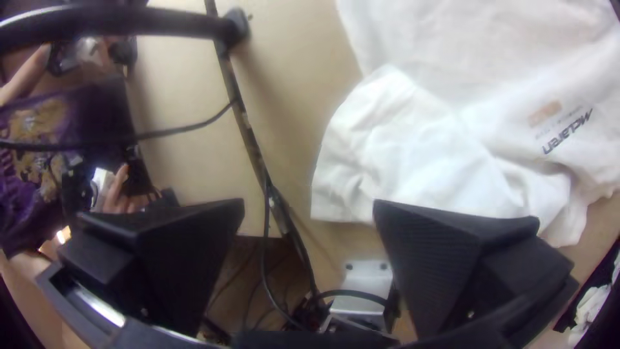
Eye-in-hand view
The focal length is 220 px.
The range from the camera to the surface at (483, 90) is five inches.
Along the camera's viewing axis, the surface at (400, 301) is eight inches out.
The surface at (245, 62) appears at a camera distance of nine inches.
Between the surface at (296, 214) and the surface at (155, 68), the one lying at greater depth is the surface at (155, 68).
